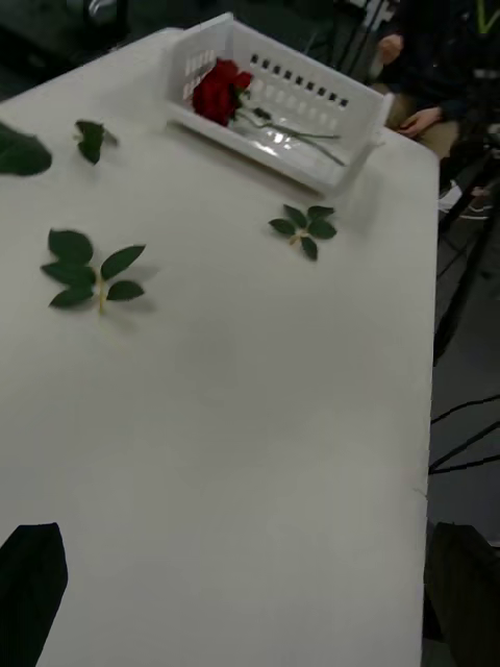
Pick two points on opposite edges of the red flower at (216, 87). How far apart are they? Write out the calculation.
Physical size ≈ 6.9 cm
Edge pixels: (201, 80), (239, 99)
Size in the image = √((239 - 201)² + (99 - 80)²) = 42 px
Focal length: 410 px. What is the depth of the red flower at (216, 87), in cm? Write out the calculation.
Distance = focal length × physical size / size in the image = 410 × 6.9 / 42 = 67.4 cm
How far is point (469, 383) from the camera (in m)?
1.640
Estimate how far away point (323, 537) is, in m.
0.371
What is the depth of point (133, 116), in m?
0.701
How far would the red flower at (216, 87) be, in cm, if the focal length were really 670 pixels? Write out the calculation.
Distance = focal length × physical size / size in the image = 670 × 6.9 / 42 = 110.1 cm
